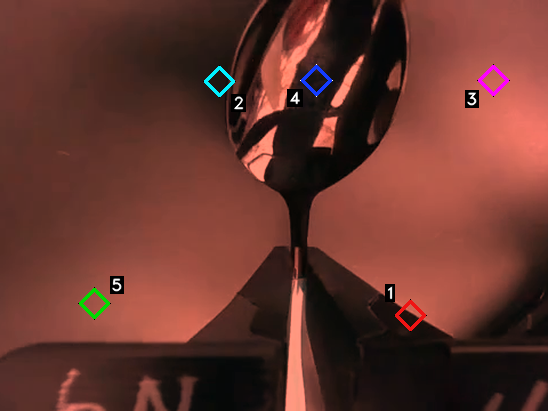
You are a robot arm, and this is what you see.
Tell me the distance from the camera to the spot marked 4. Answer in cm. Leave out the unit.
8.7
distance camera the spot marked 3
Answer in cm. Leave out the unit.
10.5
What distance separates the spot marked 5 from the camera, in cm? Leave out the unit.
15.9
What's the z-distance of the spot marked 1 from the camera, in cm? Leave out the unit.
6.7
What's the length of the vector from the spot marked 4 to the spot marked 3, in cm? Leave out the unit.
5.5
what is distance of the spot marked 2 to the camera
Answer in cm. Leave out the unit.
10.4
